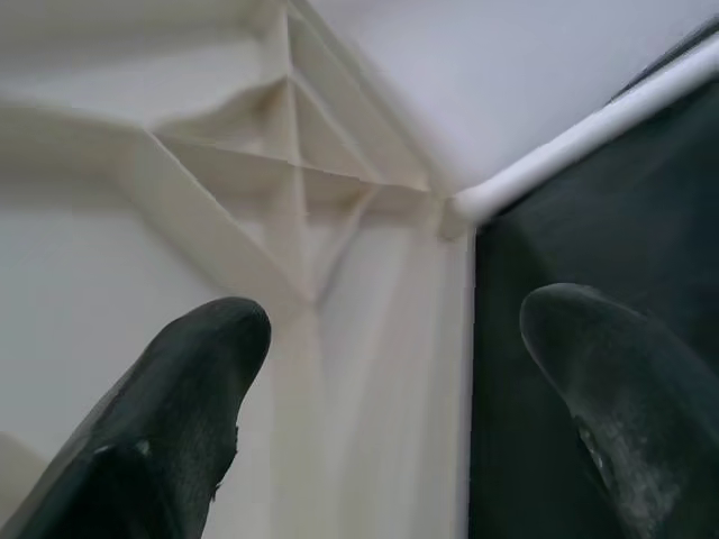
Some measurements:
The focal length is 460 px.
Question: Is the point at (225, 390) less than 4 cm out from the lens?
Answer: nope

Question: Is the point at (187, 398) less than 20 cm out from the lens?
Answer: yep

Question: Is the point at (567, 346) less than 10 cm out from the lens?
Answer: yep

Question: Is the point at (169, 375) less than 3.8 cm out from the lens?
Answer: nope

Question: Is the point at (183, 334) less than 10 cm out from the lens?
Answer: yep

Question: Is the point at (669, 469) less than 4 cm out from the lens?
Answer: nope

